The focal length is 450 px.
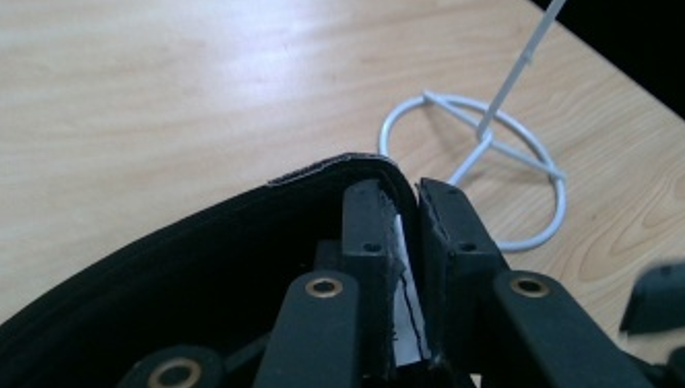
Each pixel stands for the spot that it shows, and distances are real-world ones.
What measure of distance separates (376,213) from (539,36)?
0.189 m

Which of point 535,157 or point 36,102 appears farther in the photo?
point 535,157

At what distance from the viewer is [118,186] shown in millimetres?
234

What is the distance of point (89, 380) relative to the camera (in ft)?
0.357

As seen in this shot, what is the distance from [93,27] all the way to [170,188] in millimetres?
147

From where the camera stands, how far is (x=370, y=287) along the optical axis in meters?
0.078

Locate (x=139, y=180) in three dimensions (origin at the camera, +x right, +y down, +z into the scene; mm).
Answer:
(-107, -7, 239)

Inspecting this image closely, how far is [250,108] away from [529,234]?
0.643ft

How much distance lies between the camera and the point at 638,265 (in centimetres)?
28.7

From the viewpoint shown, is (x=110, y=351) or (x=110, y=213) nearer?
(x=110, y=351)

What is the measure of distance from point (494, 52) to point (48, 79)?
353 mm

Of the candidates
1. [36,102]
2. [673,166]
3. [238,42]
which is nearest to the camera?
[36,102]

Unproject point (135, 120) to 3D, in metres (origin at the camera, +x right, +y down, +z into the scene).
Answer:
(-0.120, -0.043, 0.263)

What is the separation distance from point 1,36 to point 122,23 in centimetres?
7.0

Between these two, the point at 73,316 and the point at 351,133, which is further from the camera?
the point at 351,133

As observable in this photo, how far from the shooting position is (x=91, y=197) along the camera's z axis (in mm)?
227

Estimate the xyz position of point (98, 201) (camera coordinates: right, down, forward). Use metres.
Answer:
(-0.122, 0.004, 0.226)

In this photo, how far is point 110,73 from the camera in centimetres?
28.2

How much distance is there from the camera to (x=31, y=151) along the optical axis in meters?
0.235

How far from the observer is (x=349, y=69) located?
343 mm

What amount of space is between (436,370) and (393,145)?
0.742 ft

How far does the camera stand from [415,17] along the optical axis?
0.417 m

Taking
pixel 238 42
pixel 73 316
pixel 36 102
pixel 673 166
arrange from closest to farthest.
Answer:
pixel 73 316 → pixel 36 102 → pixel 238 42 → pixel 673 166
